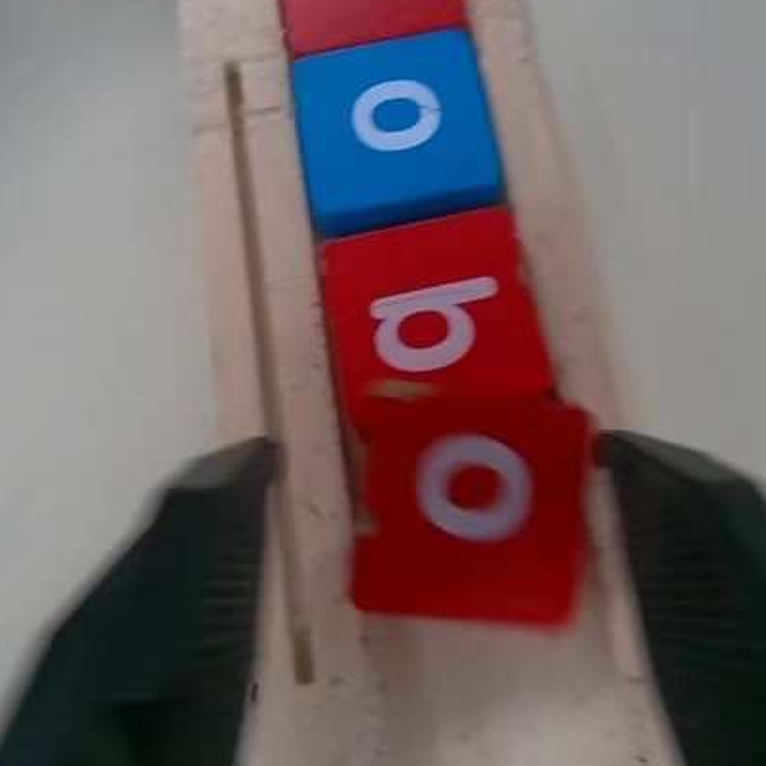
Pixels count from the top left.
[request] For a two-finger grasp, how wide is the blue block @ x=398, y=139?
[reply] 3.2 cm.
[request] the depth at the blue block @ x=398, y=139?
[reply] 12.7 cm.
